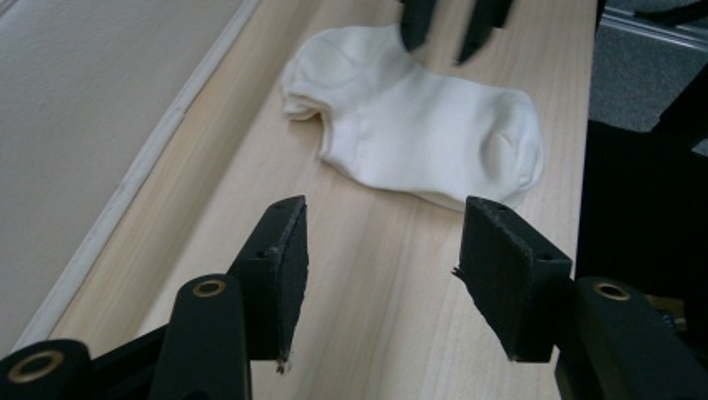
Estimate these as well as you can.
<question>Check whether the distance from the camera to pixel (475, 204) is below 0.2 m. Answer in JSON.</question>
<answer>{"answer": true}</answer>
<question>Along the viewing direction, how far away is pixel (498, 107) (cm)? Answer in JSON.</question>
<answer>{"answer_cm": 20.8}</answer>
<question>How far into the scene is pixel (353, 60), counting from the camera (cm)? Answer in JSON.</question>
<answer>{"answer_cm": 22.6}</answer>
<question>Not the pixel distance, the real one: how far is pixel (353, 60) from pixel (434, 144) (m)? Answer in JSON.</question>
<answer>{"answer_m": 0.076}</answer>
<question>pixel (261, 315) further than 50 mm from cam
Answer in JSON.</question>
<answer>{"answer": true}</answer>
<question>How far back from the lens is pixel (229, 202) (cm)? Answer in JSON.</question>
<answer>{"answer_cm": 18.8}</answer>
